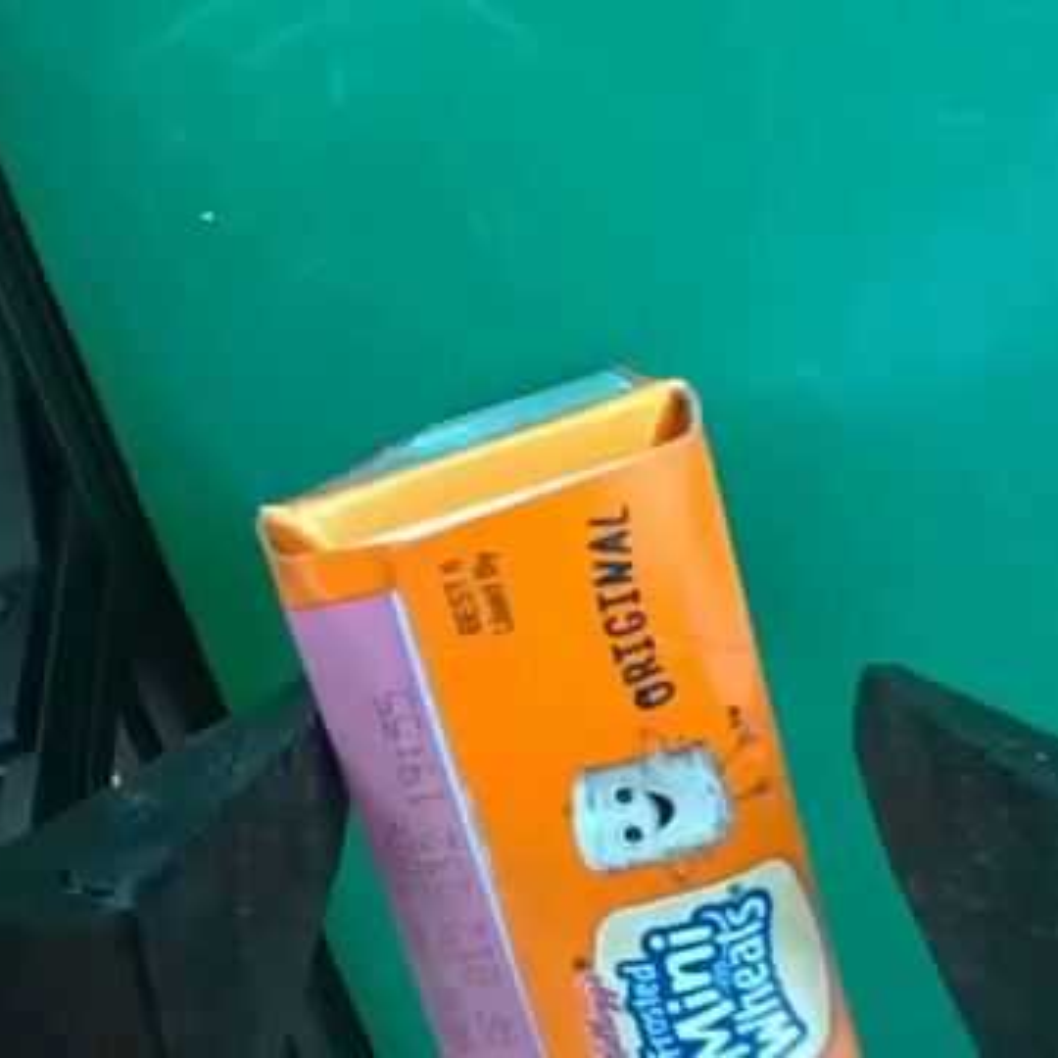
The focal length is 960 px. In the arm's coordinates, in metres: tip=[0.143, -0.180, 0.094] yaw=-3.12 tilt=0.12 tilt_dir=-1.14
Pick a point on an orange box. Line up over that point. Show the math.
Orange box: pixel (504, 571)
Spot straight below the gripper: (610, 704)
Gap right in the image ≈ -0.011 m
Gap up in the image ≈ 0.021 m
Image right, in the arm's axes = (cos(yaw), sin(yaw)) = (cos(-3.12), sin(-3.12)) = (-1.000, -0.022)
Image up, in the arm's axes = (-sin(yaw), cos(yaw)) = (0.022, -1.000)
Move = gap right * image right + gap up * image up = -0.011 * (-1.000, -0.022) + 0.021 * (0.022, -1.000) = (0.011, -0.021) m
New position = tip + move = (0.143, -0.180) + (0.011, -0.021) = (0.154, -0.201) m
Length of the move = sqrt(0.011^2 + (-0.021)^2) = 0.024 m
Already lined up (within 0.02 m)? 0.024 >= 0.02, so no
